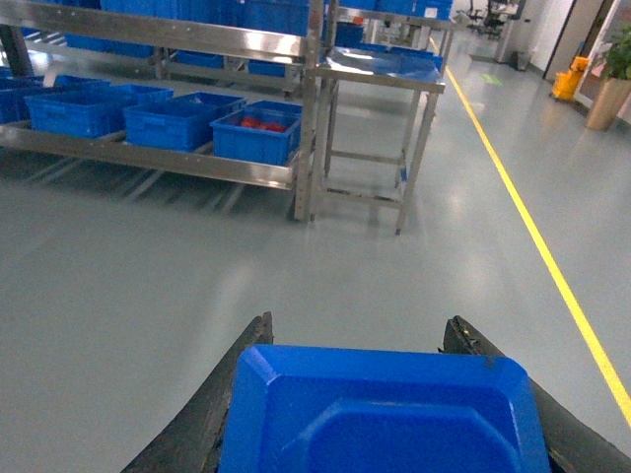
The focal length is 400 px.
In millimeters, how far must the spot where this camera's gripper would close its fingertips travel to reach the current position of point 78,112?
2144

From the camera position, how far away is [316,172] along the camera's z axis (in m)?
2.002

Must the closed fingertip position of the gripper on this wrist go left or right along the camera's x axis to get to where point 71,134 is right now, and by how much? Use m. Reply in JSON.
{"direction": "left", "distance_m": 1.197}

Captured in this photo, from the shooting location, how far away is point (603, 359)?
1533mm

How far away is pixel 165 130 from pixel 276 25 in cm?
74.1

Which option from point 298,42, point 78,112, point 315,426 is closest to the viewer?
point 315,426

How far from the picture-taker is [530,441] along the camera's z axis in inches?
2.42

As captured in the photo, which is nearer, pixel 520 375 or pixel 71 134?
pixel 520 375

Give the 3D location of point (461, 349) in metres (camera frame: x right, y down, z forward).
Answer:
(0.028, 0.021, 0.080)

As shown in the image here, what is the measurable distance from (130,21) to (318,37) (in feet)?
2.410

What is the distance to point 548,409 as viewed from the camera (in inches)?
2.54

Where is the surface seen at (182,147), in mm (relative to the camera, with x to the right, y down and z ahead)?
(-673, -472, 1889)

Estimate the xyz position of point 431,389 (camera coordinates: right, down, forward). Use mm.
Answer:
(17, 23, 63)

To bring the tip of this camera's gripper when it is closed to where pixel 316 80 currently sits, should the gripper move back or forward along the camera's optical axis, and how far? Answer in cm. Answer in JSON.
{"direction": "forward", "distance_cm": 176.9}

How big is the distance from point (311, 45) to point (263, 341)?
1.759 metres

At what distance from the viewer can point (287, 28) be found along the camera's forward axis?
1918 mm

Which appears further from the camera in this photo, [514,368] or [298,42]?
[298,42]

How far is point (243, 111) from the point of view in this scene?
7.126 ft

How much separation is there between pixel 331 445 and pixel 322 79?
1.846 metres

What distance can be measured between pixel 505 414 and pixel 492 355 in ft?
0.059

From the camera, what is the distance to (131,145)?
185.3 cm

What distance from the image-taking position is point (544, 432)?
0.061 meters

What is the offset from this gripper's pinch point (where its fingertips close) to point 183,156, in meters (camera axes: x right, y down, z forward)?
(-0.662, -0.443, 1.747)

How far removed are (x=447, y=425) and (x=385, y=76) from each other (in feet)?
5.947

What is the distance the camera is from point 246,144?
71.45 inches

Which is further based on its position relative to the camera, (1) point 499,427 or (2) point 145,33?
(2) point 145,33

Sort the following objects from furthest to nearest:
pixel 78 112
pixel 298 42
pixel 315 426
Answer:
pixel 78 112 → pixel 298 42 → pixel 315 426
